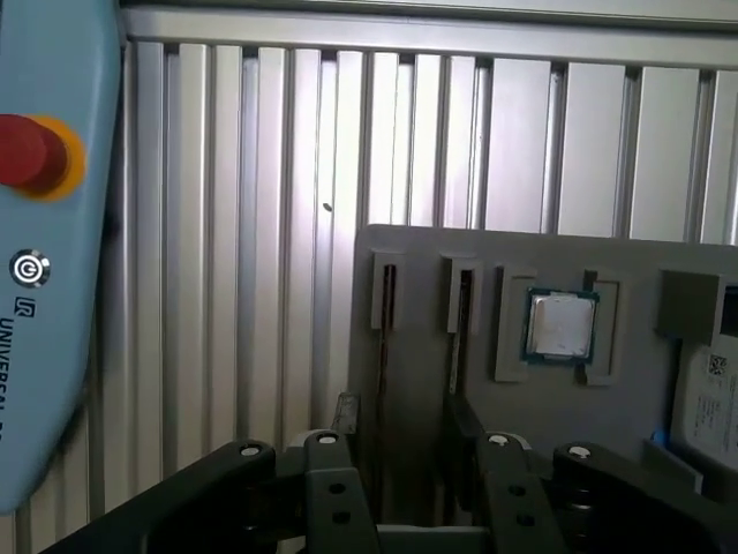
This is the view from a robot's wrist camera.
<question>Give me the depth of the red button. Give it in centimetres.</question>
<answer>around 18.0 cm</answer>
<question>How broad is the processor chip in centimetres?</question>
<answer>around 3.4 cm</answer>
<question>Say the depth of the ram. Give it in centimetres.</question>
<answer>around 21.7 cm</answer>
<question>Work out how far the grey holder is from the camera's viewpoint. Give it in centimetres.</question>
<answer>around 23.1 cm</answer>
